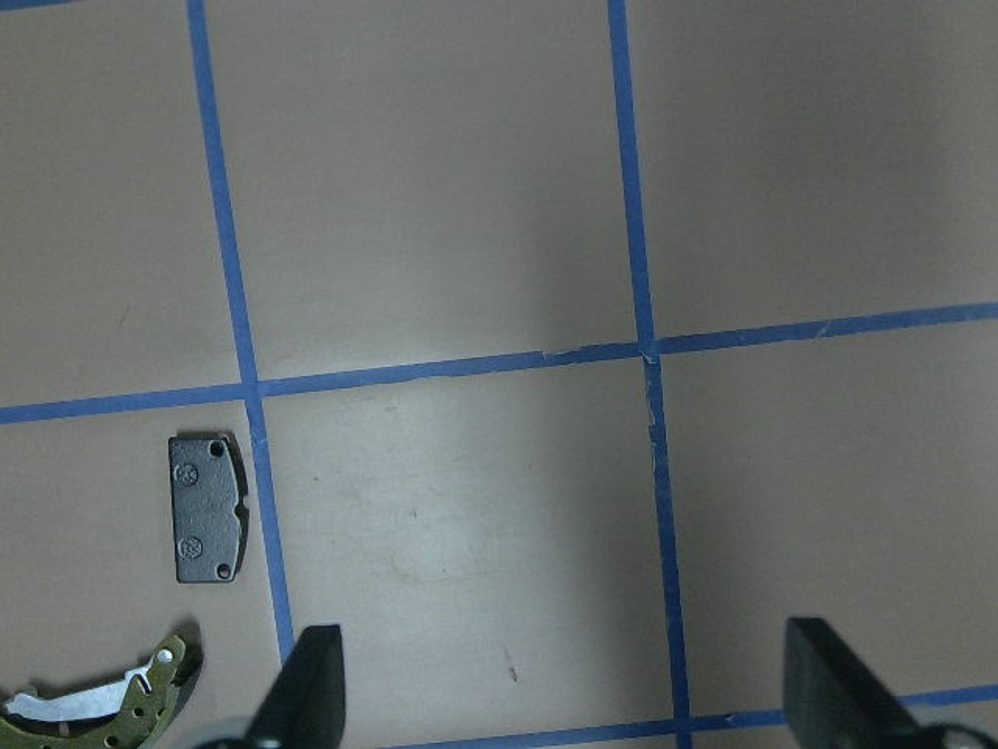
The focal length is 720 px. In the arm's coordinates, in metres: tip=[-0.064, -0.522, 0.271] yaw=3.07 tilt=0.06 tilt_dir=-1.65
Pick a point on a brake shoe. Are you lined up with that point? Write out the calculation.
Brake shoe: at (95, 712)
Where the gripper would land: (527, 449)
Gap right in the picture ≈ -0.269 m
Gap up in the picture ≈ -0.156 m
Picture right, in the arm's axes = (cos(yaw), sin(yaw)) = (cos(3.07), sin(3.07)) = (-0.997, 0.072)
Picture up, in the arm's axes = (-sin(yaw), cos(yaw)) = (-0.072, -0.997)
Move = gap right × picture right + gap up × picture up = -0.269 × (-0.997, 0.072) + (-0.156) × (-0.072, -0.997) = (0.279, 0.136) m
Target = tip + move = (-0.064, -0.522) + (0.279, 0.136) = (0.215, -0.386) m
Distance to move = √(0.279² + 0.136²) = 0.310 m
Lined up (within 0.02 m)? 0.310 ≥ 0.02, so no
